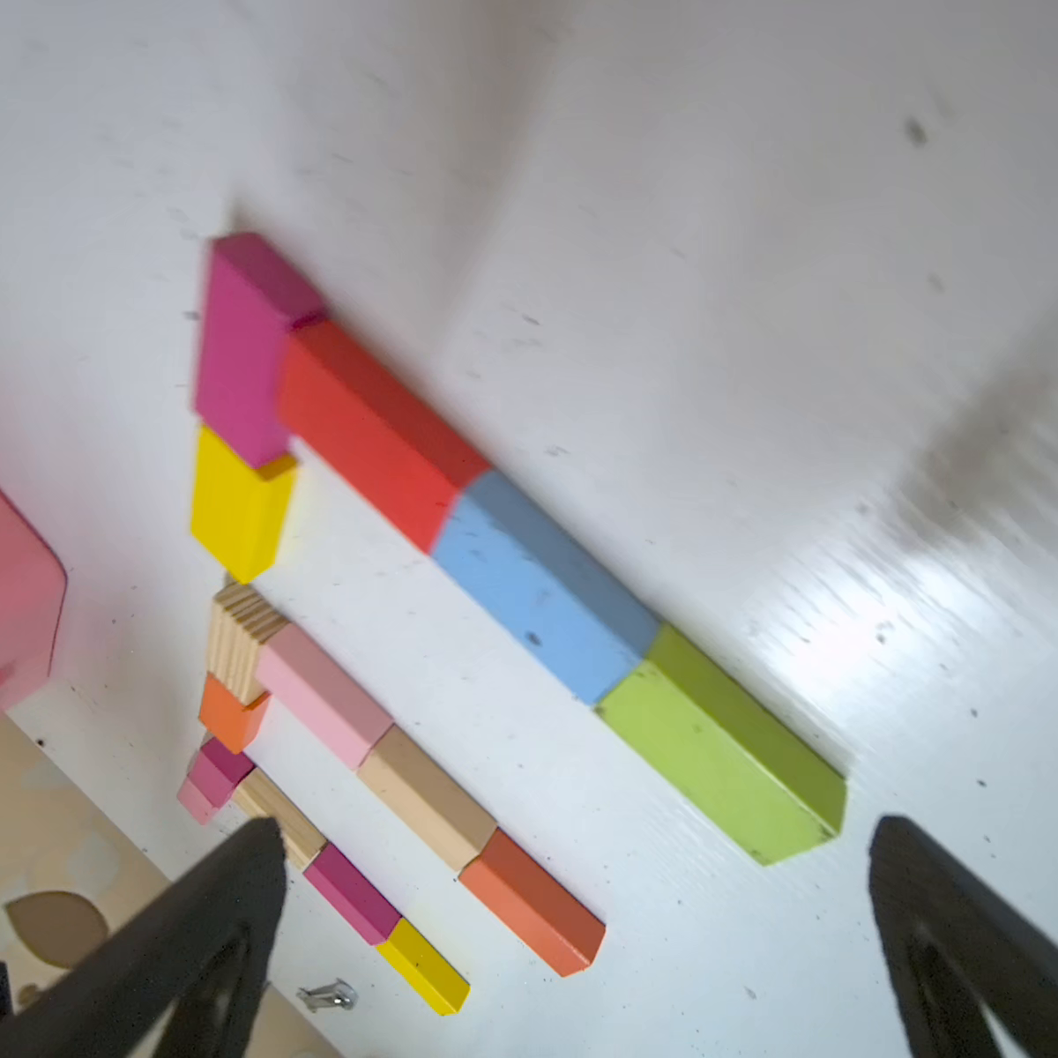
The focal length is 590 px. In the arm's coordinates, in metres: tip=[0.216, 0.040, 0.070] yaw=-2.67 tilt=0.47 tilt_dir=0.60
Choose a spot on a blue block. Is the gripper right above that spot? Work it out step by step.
Blue block: at (542, 585)
Going straight down, the gripper lands at: (694, 612)
Error right in the image ≈ -0.034 m
Error up in the image ≈ 0.005 m
Image right, in the arm's axes = (cos(yaw), sin(yaw)) = (cos(-2.67), sin(-2.67)) = (-0.891, -0.454)
Image up, in the arm's axes = (-sin(yaw), cos(yaw)) = (0.454, -0.891)
Move = error right · image right + error up · image up = -0.034 · (-0.891, -0.454) + 0.005 · (0.454, -0.891) = (0.033, 0.011) m
Goal = tip + move = (0.216, 0.040) + (0.033, 0.011) = (0.249, 0.051) m
Length of the move = √(0.033² + 0.011²) = 0.035 m
Lined up (within 0.02 m)? 0.035 ≥ 0.02, so no
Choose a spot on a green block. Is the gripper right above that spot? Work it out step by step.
Green block: at (677, 711)
Going straight down, the gripper lands at: (694, 612)
Error right in the image ≈ 0.002 m
Error up in the image ≈ -0.018 m
Image right, in the arm's axes = (cos(yaw), sin(yaw)) = (cos(-2.67), sin(-2.67)) = (-0.891, -0.454)
Image up, in the arm's axes = (-sin(yaw), cos(yaw)) = (0.454, -0.891)
Move = error right · image right + error up · image up = 0.002 · (-0.891, -0.454) + (-0.018) · (0.454, -0.891) = (-0.010, 0.015) m
Goal = tip + move = (0.216, 0.040) + (-0.010, 0.015) = (0.206, 0.055) m
Length of the move = √((-0.010)² + 0.015²) = 0.018 m
Lined up (within 0.02 m)? 0.018 < 0.02, so yes
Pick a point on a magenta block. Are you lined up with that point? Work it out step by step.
Magenta block: at (260, 299)
Going straight down, the gripper lands at: (694, 612)
Error right in the image ≈ -0.113 m
Error up in the image ≈ 0.062 m
Image right, in the arm's axes = (cos(yaw), sin(yaw)) = (cos(-2.67), sin(-2.67)) = (-0.891, -0.454)
Image up, in the arm's axes = (-sin(yaw), cos(yaw)) = (0.454, -0.891)
Move = error right · image right + error up · image up = -0.113 · (-0.891, -0.454) + 0.062 · (0.454, -0.891) = (0.129, -0.004) m
Goal = tip + move = (0.216, 0.040) + (0.129, -0.004) = (0.345, 0.036) m
Length of the move = √(0.129² + (-0.004)²) = 0.129 m
Lined up (within 0.02 m)? 0.129 ≥ 0.02, so no
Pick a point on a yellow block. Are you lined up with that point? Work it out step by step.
Yellow block: at (242, 497)
Going straight down, the gripper lands at: (694, 612)
Error right in the image ≈ -0.145 m
Error up in the image ≈ 0.002 m
Image right, in the arm's axes = (cos(yaw), sin(yaw)) = (cos(-2.67), sin(-2.67)) = (-0.891, -0.454)
Image up, in the arm's axes = (-sin(yaw), cos(yaw)) = (0.454, -0.891)
Move = error right · image right + error up · image up = -0.145 · (-0.891, -0.454) + 0.002 · (0.454, -0.891) = (0.130, 0.064) m
Goal = tip + move = (0.216, 0.040) + (0.130, 0.064) = (0.346, 0.104) m
Length of the move = √(0.130² + 0.064²) = 0.145 m
Lined up (within 0.02 m)? 0.145 ≥ 0.02, so no
